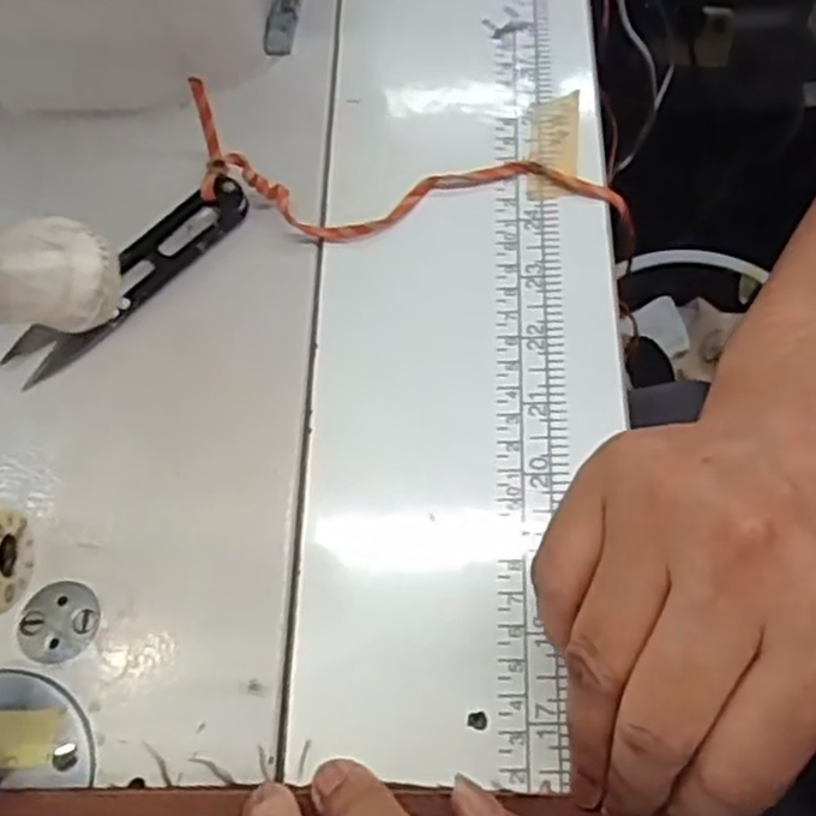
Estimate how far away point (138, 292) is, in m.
0.303
